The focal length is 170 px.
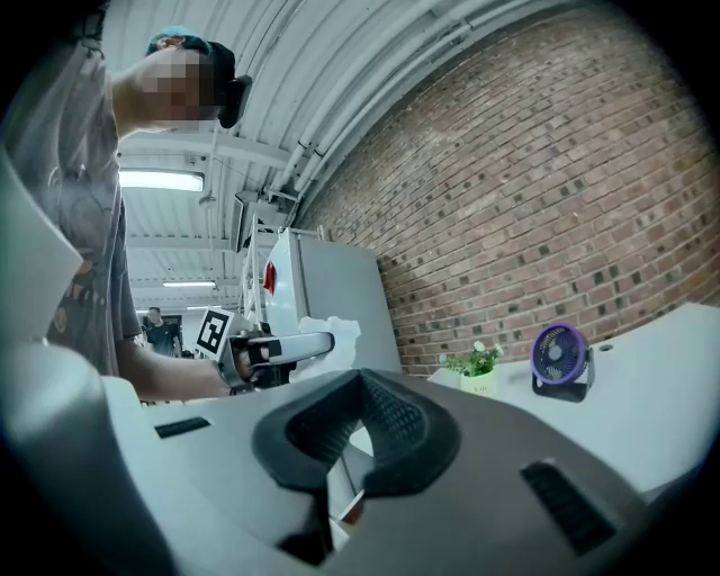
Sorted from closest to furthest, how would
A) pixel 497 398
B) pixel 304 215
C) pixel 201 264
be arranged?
pixel 497 398, pixel 304 215, pixel 201 264

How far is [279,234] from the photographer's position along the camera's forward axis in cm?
98.3

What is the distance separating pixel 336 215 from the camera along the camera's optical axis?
144.1 centimetres

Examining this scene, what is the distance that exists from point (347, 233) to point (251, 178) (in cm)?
145.9

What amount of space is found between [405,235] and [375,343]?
2.001 ft

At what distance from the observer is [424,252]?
84.6cm

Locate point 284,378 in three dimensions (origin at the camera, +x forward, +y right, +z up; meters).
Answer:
(0.204, -0.103, -0.125)

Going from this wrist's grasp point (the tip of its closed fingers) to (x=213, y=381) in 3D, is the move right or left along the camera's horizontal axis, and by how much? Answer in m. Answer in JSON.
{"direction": "left", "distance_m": 0.171}

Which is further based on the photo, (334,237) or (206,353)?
(334,237)

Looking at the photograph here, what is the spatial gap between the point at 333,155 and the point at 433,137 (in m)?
1.04

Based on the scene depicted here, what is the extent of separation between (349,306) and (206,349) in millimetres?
622

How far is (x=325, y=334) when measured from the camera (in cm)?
19.8

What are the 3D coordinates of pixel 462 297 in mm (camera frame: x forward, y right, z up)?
(707, 468, -52)

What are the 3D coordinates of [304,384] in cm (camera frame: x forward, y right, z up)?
(7.7, -2.8, -5.0)

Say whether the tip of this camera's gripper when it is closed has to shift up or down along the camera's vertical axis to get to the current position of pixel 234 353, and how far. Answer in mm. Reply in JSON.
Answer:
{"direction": "down", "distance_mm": 29}

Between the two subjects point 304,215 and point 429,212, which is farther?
point 304,215

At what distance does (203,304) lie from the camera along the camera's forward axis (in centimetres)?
332.1

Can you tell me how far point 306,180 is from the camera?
4.757ft

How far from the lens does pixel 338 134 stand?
3.513 ft

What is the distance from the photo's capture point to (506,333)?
561 mm

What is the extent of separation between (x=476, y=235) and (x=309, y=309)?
0.77 meters

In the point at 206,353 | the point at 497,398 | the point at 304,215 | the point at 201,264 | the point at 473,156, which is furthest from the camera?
the point at 201,264

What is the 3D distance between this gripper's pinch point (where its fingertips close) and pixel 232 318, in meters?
0.17

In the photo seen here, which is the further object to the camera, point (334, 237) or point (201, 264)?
point (201, 264)

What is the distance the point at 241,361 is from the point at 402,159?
1.22m

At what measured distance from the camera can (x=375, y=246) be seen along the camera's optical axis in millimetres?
1107

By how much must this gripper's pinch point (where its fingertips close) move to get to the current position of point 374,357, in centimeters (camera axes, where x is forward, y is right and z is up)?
(66.8, 7.4, -28.5)
